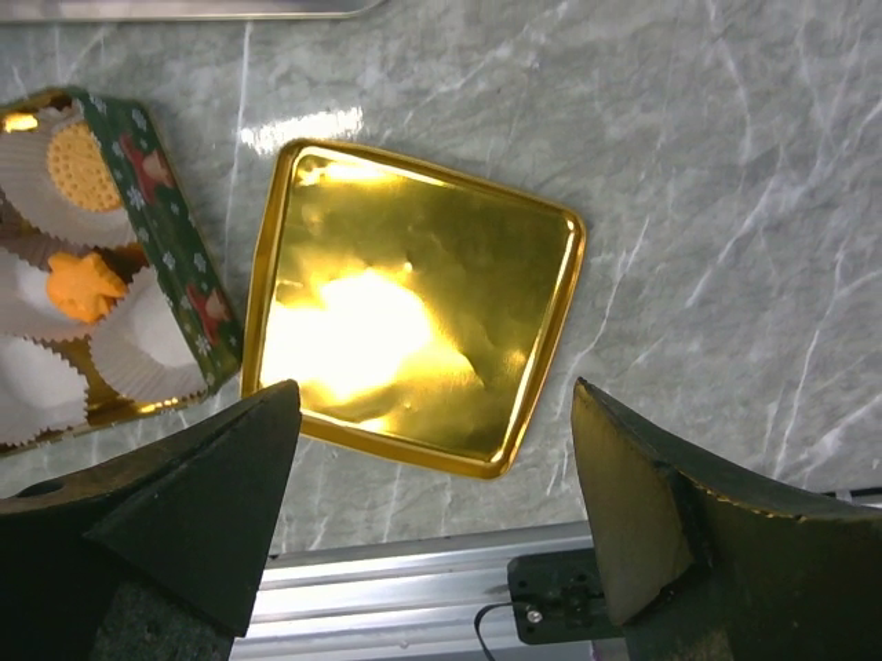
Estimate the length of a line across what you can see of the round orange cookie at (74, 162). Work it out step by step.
Physical span ≈ 4.5 cm
Edges: (60, 131), (96, 211)
Span in the image = √((96 - 60)² + (211 - 131)²) = 88 px
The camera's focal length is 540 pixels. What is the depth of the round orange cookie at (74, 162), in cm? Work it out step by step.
Depth = focal length × physical span / span in the image = 540 × 4.5 / 88 = 27.6 cm
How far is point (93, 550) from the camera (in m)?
0.065
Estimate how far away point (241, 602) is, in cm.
11.0
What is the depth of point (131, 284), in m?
0.298
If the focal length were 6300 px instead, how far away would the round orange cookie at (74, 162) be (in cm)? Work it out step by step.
Depth = focal length × physical span / span in the image = 6300 × 4.5 / 88 = 322.2 cm
